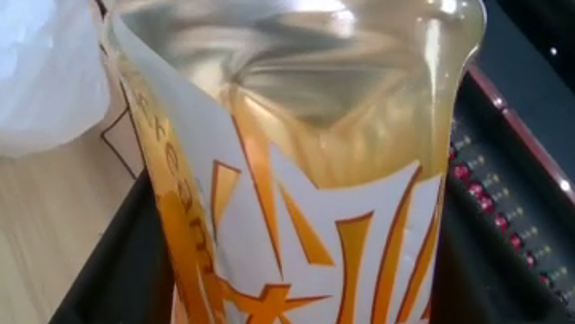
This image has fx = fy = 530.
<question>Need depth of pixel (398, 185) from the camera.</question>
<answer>Approximately 3.2 in.</answer>
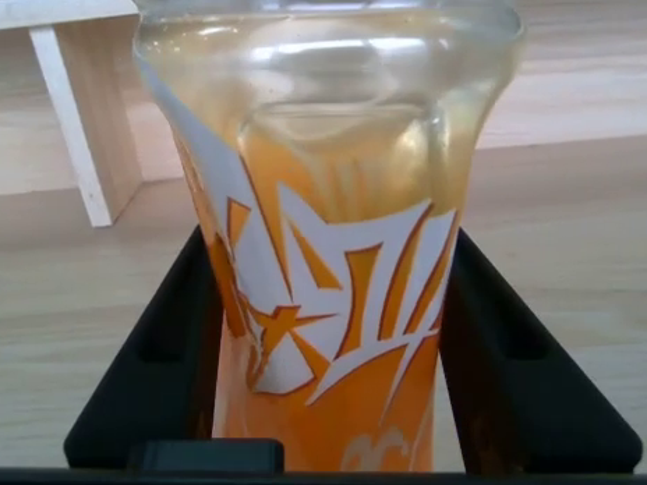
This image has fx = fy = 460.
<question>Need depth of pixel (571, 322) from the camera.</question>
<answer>Approximately 9.5 in.</answer>
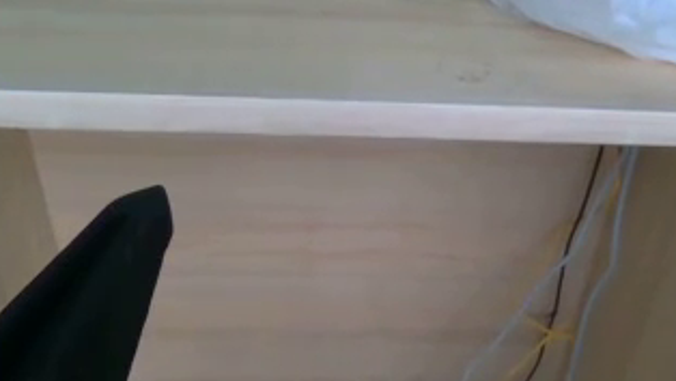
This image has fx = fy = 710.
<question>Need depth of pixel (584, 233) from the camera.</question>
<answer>Approximately 36.5 in.</answer>
